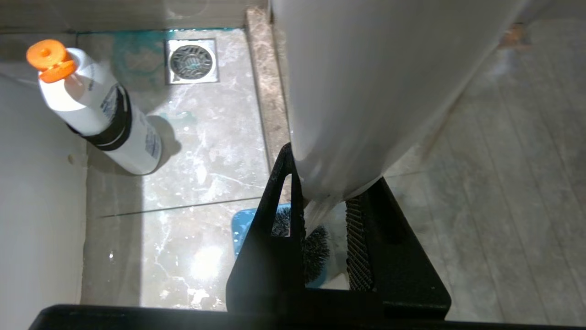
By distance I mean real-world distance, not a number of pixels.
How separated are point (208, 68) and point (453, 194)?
0.538 m

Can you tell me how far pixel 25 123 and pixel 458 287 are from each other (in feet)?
2.279

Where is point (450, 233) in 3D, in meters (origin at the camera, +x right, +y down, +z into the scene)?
(0.290, 0.124, 0.546)

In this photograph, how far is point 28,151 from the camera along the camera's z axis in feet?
1.197

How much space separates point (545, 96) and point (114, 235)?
3.080 ft

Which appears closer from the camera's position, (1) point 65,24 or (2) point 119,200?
(2) point 119,200

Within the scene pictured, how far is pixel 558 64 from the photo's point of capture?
722mm

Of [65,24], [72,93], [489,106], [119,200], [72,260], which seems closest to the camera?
[72,93]

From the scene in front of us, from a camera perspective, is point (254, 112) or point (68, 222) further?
point (254, 112)

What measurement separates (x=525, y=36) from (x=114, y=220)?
1.006 metres

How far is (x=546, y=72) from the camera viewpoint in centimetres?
71.0

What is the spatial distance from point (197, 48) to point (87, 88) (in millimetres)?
335

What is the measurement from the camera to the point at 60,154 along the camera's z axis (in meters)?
0.428

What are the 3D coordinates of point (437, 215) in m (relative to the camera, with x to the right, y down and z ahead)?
(0.269, 0.091, 0.553)

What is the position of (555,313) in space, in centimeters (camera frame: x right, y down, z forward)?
(46.4, 26.1, 52.3)

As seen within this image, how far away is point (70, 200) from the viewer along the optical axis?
435 millimetres

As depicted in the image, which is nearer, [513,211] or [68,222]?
[68,222]

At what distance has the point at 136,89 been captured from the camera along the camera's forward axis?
21.42 inches

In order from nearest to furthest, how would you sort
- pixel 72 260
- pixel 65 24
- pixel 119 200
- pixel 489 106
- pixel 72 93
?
pixel 72 93 → pixel 72 260 → pixel 119 200 → pixel 65 24 → pixel 489 106

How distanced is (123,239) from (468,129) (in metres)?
0.689

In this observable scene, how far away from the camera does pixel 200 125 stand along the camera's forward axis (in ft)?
1.784

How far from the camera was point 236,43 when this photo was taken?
607mm

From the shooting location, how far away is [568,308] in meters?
0.528
